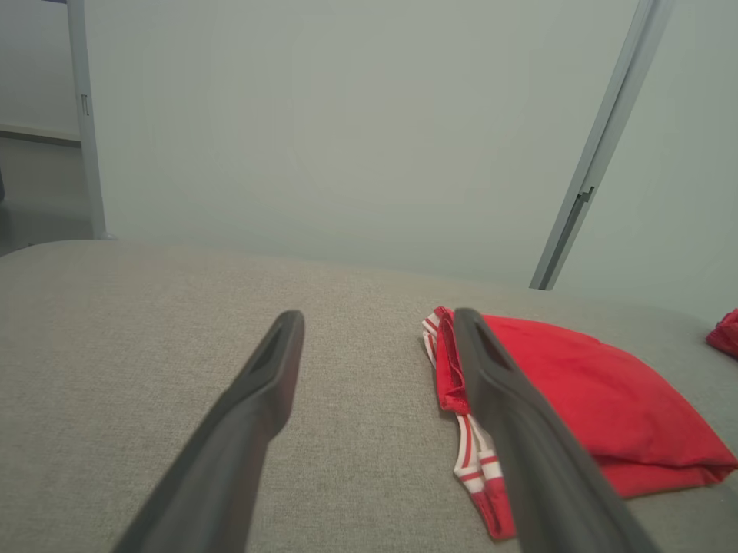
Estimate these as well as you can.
Query: Quick sanity check: the spot at (517, 392) more than 4.3 cm out from the camera? (Y/N)
Result: Y
Query: Judging from the image, how far is the spot at (410, 488) from the spot at (402, 107)?
Result: ~69.3 cm
Query: Report the depth value at the spot at (257, 422).
Result: ~7.3 cm
Query: Tell me the distance from the viewpoint to the spot at (286, 343).
Result: ~8.9 cm
Query: If I'm looking through this camera, how far away is the spot at (47, 386)?
Result: ~25.7 cm
